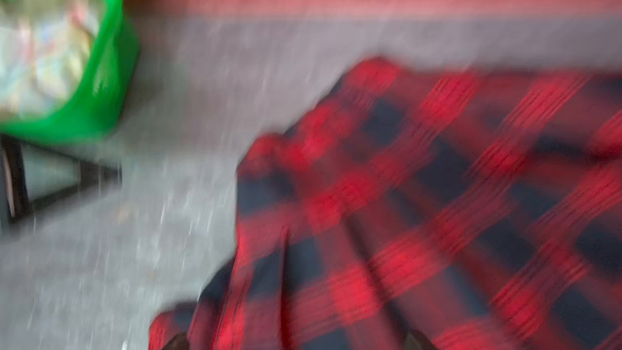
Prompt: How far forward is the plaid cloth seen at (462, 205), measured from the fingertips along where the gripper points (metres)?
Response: About 0.166 metres.

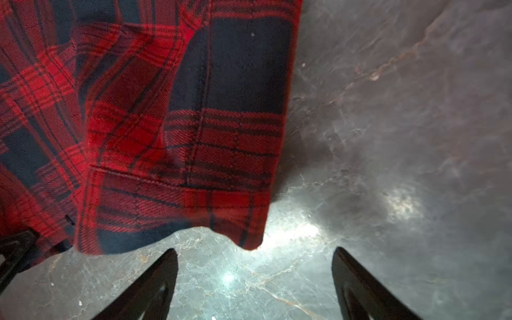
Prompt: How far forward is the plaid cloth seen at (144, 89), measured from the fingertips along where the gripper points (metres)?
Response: About 0.059 metres.

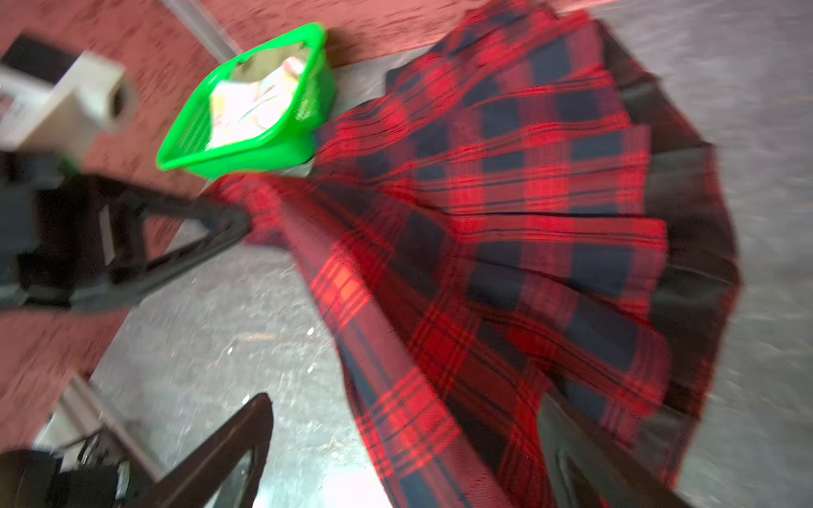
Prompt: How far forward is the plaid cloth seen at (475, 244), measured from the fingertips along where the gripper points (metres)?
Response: About 0.201 metres.

